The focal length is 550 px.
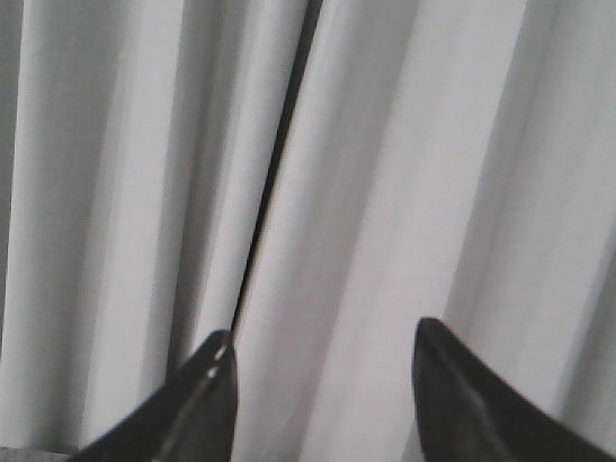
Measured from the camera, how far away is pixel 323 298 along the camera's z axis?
65.1 centimetres

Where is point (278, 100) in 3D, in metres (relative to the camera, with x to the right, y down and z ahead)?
(-0.030, -0.132, 0.560)

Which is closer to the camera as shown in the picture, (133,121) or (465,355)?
(465,355)

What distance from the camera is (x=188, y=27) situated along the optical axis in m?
0.521

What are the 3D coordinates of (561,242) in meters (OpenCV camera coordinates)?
(0.284, 0.013, 0.620)

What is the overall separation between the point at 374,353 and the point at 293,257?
6.33 inches

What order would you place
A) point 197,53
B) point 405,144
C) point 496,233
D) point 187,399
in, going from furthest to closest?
point 496,233, point 405,144, point 197,53, point 187,399

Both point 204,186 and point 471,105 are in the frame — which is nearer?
point 471,105

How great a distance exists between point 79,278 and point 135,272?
93 mm

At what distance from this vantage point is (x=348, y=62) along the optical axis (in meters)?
0.551

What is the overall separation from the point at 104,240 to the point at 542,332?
508mm

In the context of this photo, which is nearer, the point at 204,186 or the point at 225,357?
the point at 225,357

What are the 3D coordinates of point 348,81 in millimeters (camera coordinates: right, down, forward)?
(41, -152, 560)

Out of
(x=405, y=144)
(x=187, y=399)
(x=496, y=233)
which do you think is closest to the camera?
(x=187, y=399)

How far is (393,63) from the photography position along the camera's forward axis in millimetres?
583

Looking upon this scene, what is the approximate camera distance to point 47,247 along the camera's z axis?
0.606m

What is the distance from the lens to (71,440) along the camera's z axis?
0.698 m

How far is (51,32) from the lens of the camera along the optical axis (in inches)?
20.88

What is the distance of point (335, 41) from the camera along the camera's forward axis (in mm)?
533

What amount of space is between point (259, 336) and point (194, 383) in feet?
1.773

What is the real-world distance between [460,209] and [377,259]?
0.112 metres

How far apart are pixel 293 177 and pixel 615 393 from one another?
18.81 inches

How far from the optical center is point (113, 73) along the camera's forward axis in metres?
0.587
